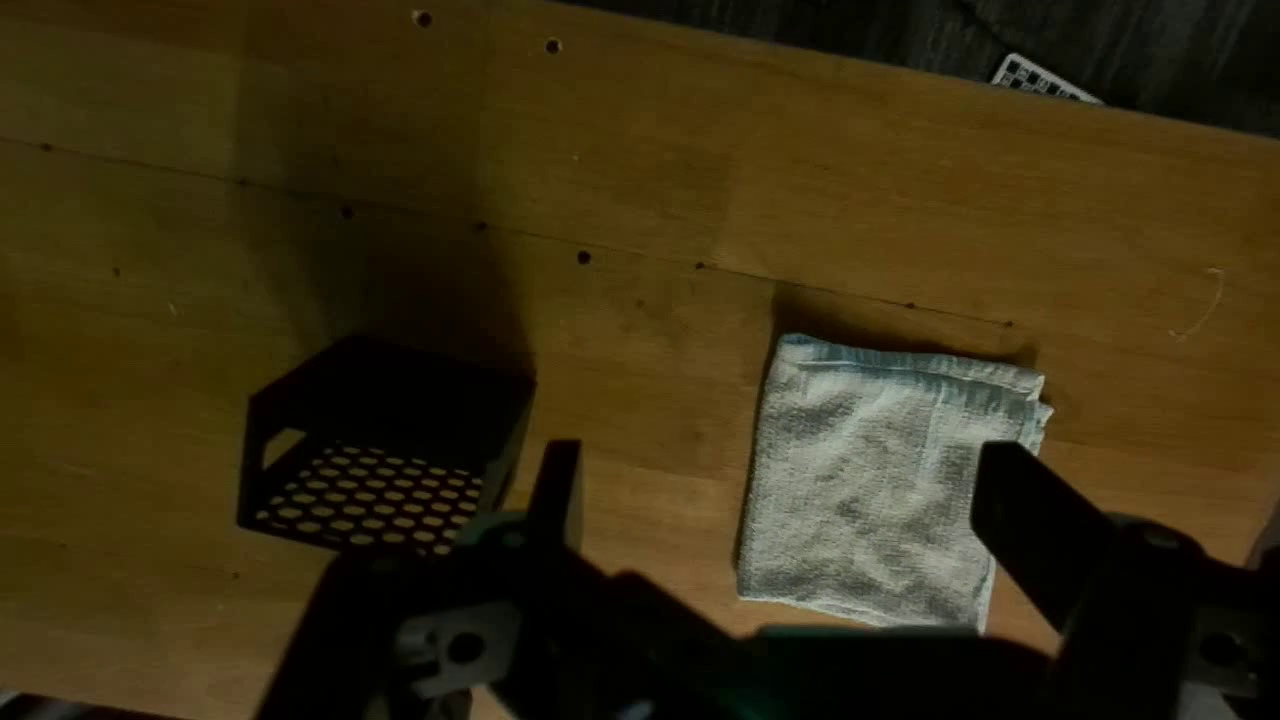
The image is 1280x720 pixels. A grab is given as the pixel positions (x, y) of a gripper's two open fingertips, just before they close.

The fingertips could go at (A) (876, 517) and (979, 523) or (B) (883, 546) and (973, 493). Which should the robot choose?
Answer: A

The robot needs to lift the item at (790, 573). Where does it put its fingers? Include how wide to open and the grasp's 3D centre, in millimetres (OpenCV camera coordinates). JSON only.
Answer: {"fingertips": [[890, 488], [981, 501]], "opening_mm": 67, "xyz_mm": [213, 94, 533]}

